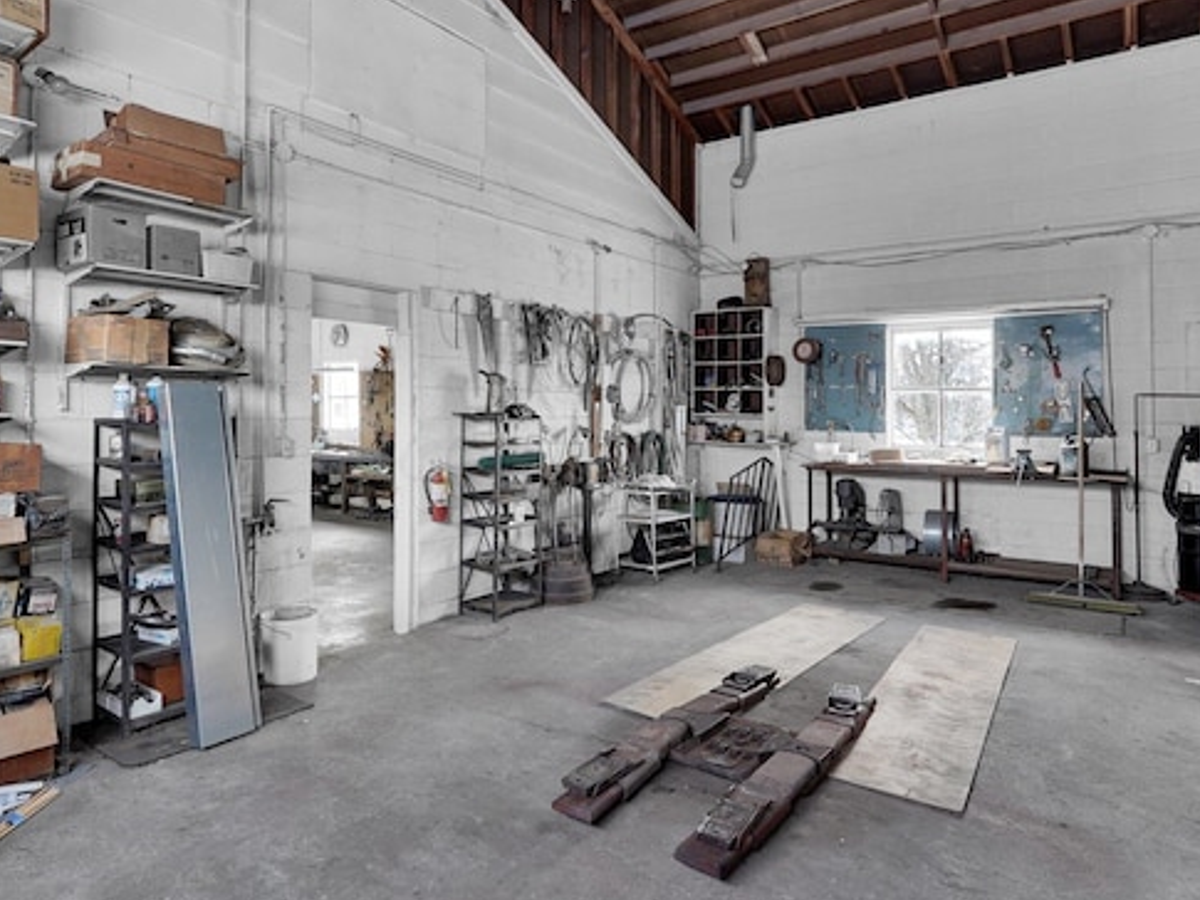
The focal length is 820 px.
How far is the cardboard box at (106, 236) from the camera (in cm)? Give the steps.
Endpoints: (55, 236), (147, 236)
True size ≈ 40.4 cm
Apparent size = 147 − 55 = 92 px
Depth = focal length × true size ÷ apparent size = 820 × 40.4 ÷ 92 = 360.1 cm
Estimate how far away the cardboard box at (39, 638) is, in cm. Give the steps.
Endpoints: (39, 615), (39, 661)
True size ≈ 17.5 cm
Apparent size = 661 − 615 = 46 px
Depth = focal length × true size ÷ apparent size = 820 × 17.5 ÷ 46 = 312.0 cm
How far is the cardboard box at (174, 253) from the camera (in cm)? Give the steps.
Endpoints: (147, 250), (202, 250)
True size ≈ 25.5 cm
Apparent size = 202 − 147 = 55 px
Depth = focal length × true size ÷ apparent size = 820 × 25.5 ÷ 55 = 380.2 cm
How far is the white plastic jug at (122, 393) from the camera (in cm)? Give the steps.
Endpoints: (123, 372), (123, 419)
True size ≈ 20.8 cm
Apparent size = 419 − 372 = 47 px
Depth = focal length × true size ÷ apparent size = 820 × 20.8 ÷ 47 = 362.9 cm
